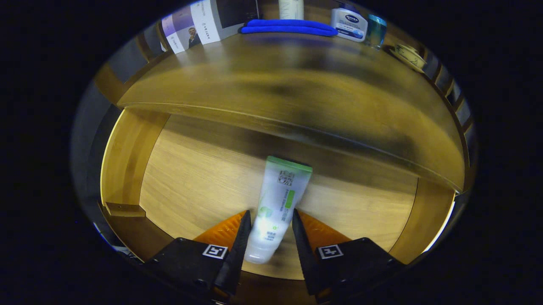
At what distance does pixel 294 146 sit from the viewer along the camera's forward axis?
0.184 metres

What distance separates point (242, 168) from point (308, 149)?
92 mm

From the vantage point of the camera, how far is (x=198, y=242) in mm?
65

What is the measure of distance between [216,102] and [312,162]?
142 millimetres

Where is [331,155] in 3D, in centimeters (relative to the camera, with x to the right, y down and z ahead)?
(7.6, -0.4, 17.7)

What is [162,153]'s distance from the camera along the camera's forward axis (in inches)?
7.72

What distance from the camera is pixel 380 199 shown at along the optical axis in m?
0.152

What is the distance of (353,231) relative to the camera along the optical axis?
144 mm

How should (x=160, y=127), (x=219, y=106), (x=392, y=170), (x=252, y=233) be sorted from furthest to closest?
(x=160, y=127)
(x=392, y=170)
(x=252, y=233)
(x=219, y=106)

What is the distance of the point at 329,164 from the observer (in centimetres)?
17.4

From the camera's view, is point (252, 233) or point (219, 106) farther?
point (252, 233)

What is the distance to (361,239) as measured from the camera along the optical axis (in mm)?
63

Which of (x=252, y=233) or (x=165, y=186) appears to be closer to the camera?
(x=252, y=233)

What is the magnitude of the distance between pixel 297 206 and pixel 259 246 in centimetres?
7.3

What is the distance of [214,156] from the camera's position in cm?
18.8

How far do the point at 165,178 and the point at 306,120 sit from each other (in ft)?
0.804

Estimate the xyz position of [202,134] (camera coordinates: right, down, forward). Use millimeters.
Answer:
(-118, -44, 200)
